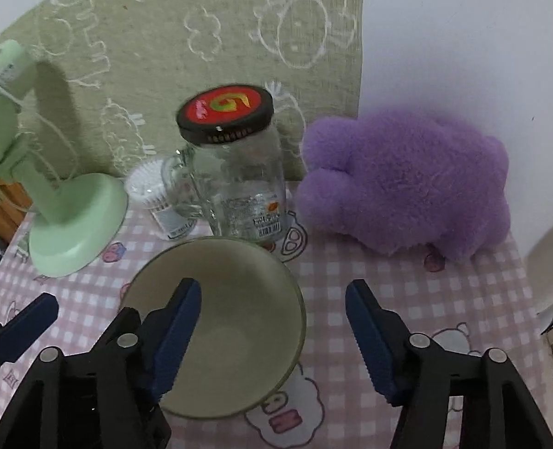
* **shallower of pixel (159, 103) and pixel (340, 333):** Pixel (340, 333)
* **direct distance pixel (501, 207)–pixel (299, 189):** 20 centimetres
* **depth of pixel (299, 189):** 26 centimetres
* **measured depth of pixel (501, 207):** 21 centimetres
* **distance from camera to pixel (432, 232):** 23 centimetres
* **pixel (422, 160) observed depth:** 21 centimetres
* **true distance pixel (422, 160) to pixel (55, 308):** 28 centimetres
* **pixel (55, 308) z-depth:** 13 centimetres
